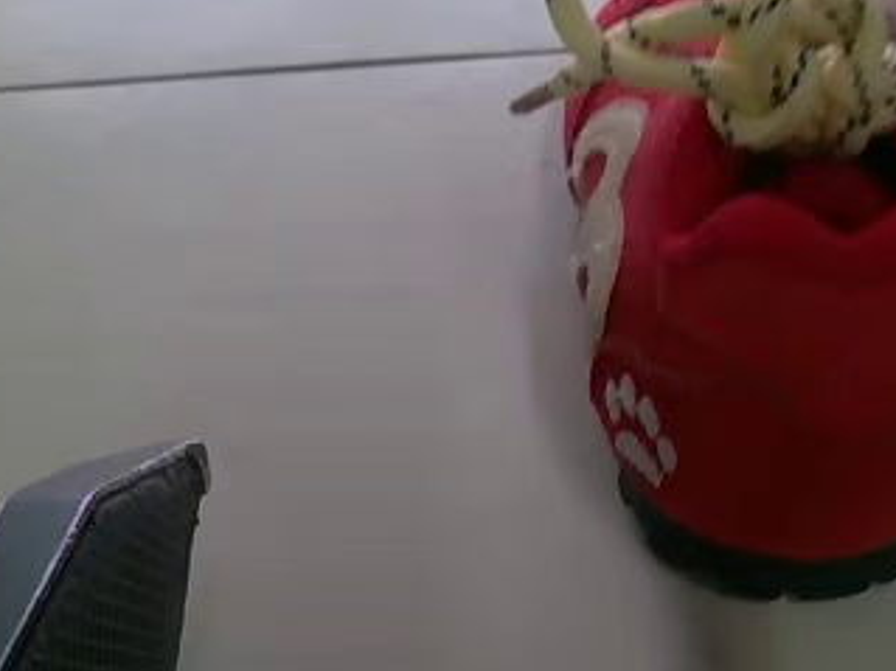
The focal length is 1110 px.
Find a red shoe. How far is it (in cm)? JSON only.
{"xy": [801, 318], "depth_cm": 13.7}
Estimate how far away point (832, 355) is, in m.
0.14
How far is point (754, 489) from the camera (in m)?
0.16
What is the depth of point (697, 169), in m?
0.15
